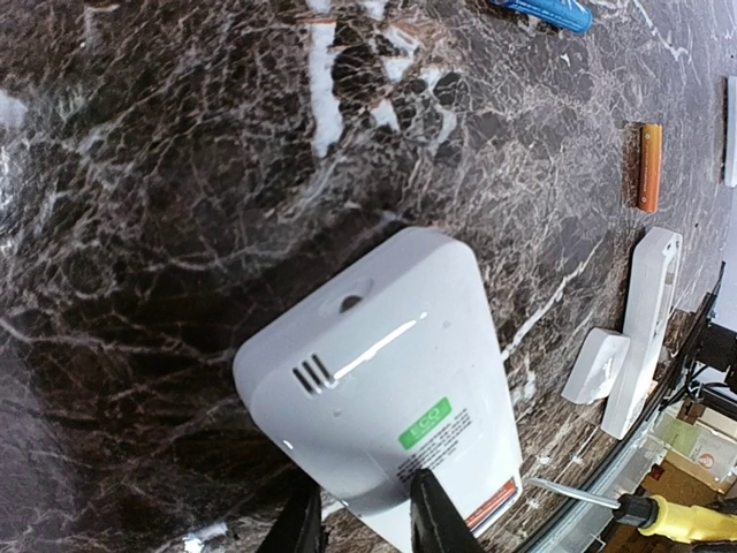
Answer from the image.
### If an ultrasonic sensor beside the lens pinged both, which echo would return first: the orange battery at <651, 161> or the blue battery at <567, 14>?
The blue battery.

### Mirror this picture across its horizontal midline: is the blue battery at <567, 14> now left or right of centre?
Right.

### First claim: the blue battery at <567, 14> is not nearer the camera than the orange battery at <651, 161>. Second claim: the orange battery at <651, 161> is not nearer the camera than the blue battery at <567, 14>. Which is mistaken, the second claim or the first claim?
The first claim.

